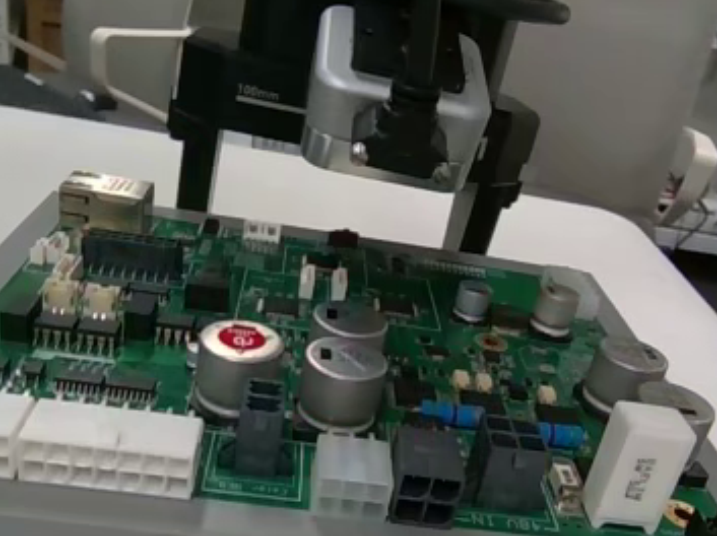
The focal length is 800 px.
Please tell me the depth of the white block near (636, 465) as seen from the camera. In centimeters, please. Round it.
It's about 15 cm away.

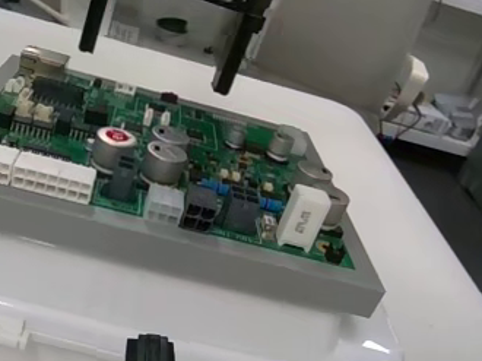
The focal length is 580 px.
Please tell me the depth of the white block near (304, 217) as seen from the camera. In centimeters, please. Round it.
It's about 23 cm away.

